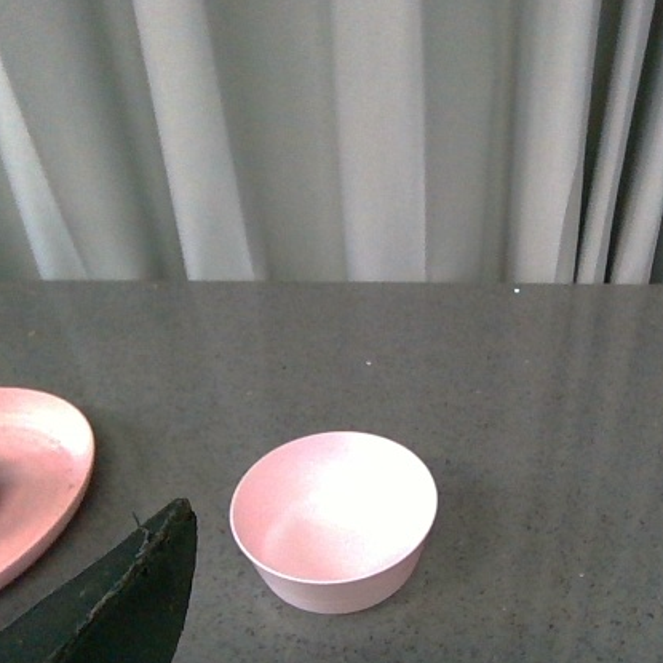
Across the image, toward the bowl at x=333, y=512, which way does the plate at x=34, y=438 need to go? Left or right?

Right.

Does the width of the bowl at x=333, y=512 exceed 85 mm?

Yes.

